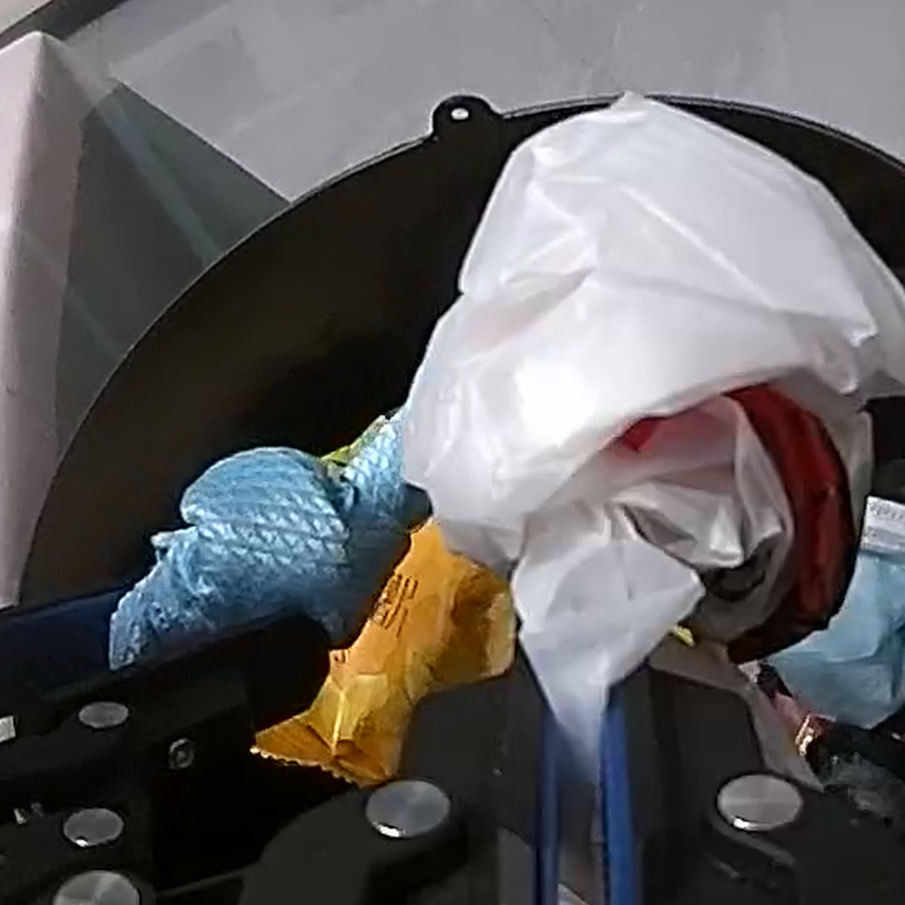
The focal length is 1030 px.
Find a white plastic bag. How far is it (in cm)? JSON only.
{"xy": [648, 268], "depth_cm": 11.0}
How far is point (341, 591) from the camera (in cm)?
16.6
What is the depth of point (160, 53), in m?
1.488
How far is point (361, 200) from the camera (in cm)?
26.0
